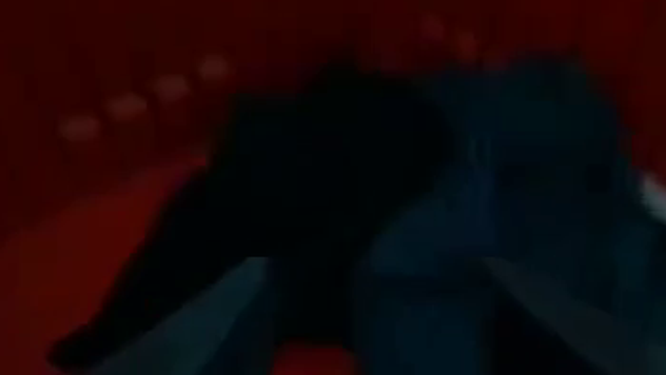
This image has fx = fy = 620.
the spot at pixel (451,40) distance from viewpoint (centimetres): 41.7
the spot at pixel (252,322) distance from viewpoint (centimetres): 8.8
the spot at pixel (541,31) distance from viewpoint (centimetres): 35.4
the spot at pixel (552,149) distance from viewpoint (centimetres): 31.7
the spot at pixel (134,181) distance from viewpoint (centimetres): 38.6
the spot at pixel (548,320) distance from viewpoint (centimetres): 8.1
